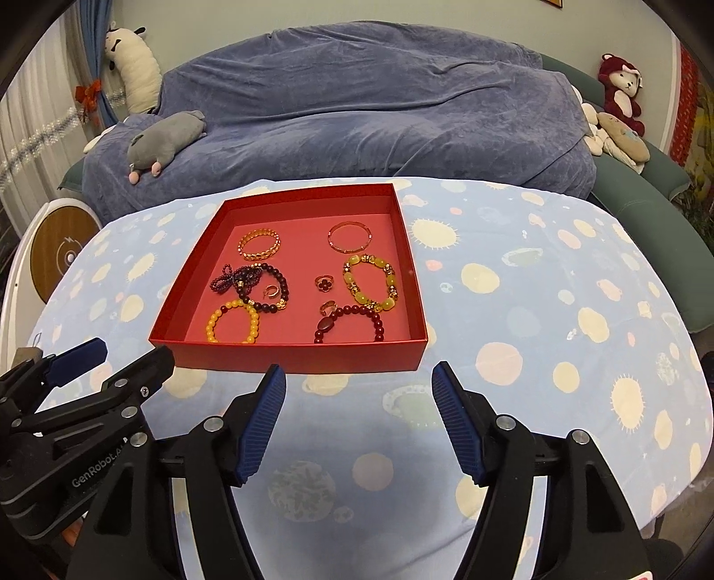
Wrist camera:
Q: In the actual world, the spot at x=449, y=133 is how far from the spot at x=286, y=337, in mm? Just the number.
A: 891
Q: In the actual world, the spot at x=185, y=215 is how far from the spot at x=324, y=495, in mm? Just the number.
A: 504
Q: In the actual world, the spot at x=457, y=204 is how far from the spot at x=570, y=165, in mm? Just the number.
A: 843
